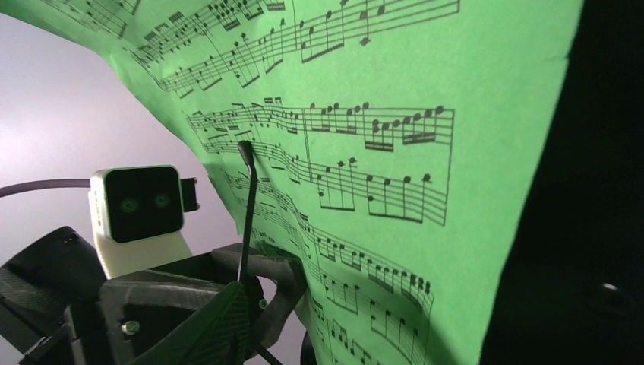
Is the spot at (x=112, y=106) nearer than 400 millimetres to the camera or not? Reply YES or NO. NO
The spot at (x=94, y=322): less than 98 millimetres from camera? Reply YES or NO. NO
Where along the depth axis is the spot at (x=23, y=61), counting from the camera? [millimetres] 542 millimetres
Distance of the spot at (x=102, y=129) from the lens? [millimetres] 563 millimetres
